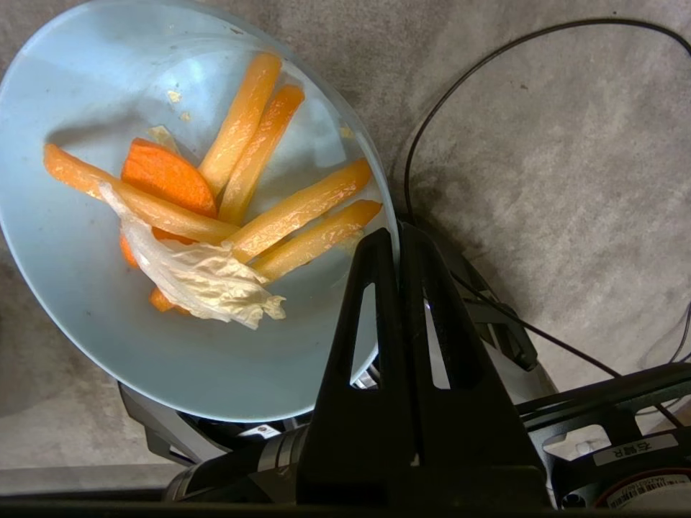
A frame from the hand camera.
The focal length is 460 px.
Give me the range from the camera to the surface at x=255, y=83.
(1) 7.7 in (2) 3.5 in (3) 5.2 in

3

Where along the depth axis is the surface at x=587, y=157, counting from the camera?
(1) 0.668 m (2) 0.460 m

1

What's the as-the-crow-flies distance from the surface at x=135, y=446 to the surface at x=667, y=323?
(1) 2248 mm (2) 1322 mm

2

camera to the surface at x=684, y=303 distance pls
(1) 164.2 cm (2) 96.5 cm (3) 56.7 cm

2

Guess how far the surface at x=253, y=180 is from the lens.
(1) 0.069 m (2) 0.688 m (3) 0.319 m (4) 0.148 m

4

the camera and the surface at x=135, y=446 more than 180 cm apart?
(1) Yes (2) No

2

